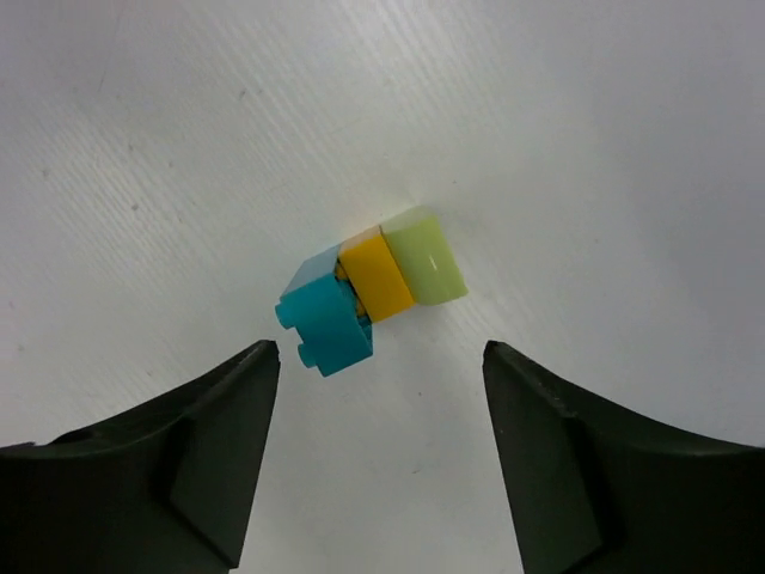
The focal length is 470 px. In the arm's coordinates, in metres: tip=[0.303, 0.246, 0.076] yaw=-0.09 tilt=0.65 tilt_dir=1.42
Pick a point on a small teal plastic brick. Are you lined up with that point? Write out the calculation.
Small teal plastic brick: pixel (317, 304)
Going straight down, the gripper lands at: (376, 328)
Error right in the picture ≈ -0.019 m
Error up in the picture ≈ 0.014 m
Picture right, in the arm's axes = (cos(yaw), sin(yaw)) = (cos(-0.09), sin(-0.09)) = (0.996, -0.090)
Picture up, in the arm's axes = (-sin(yaw), cos(yaw)) = (0.090, 0.996)
Move = error right · picture right + error up · picture up = -0.019 · (0.996, -0.090) + 0.014 · (0.090, 0.996) = (-0.018, 0.016) m
Goal = tip + move = (0.303, 0.246) + (-0.018, 0.016) = (0.285, 0.262) m
Distance to move = √((-0.018)² + 0.016²) = 0.024 m
Lined up (within 0.02 m)? 0.024 ≥ 0.02, so no
